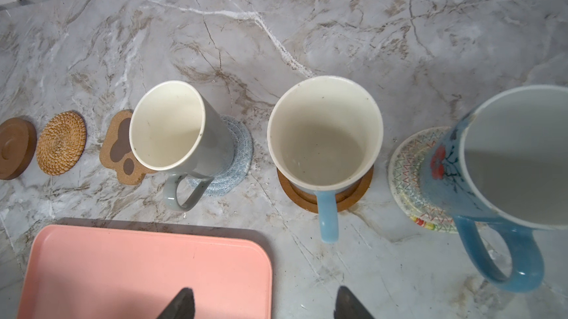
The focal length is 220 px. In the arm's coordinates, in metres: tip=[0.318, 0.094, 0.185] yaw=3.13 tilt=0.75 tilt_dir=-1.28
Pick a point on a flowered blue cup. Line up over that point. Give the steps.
Flowered blue cup: at (501, 171)
Going straight down, the gripper lands at: (302, 257)
Error right in the image ≈ 0.179 m
Error up in the image ≈ 0.074 m
Image right, in the arm's axes = (cos(yaw), sin(yaw)) = (cos(3.13), sin(3.13)) = (-1.000, 0.012)
Image up, in the arm's axes = (-sin(yaw), cos(yaw)) = (-0.012, -1.000)
Move = error right × image right + error up × image up = 0.179 × (-1.000, 0.012) + 0.074 × (-0.012, -1.000) = (-0.180, -0.072) m
Target = tip + move = (0.318, 0.094) + (-0.180, -0.072) = (0.138, 0.022) m
Length of the move = √((-0.180)² + (-0.072)²) = 0.194 m
Lined up before the move (within 0.02 m)? 0.194 ≥ 0.02, so no
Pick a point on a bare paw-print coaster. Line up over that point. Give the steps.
Bare paw-print coaster: at (117, 158)
Going straight down, the gripper lands at: (302, 257)
Error right in the image ≈ -0.275 m
Error up in the image ≈ 0.131 m
Image right, in the arm's axes = (cos(yaw), sin(yaw)) = (cos(3.13), sin(3.13)) = (-1.000, 0.012)
Image up, in the arm's axes = (-sin(yaw), cos(yaw)) = (-0.012, -1.000)
Move = error right × image right + error up × image up = -0.275 × (-1.000, 0.012) + 0.131 × (-0.012, -1.000) = (0.273, -0.134) m
Target = tip + move = (0.318, 0.094) + (0.273, -0.134) = (0.591, -0.040) m
Length of the move = √(0.273² + (-0.134)²) = 0.304 m
Lined up before the move (within 0.02 m)? 0.304 ≥ 0.02, so no
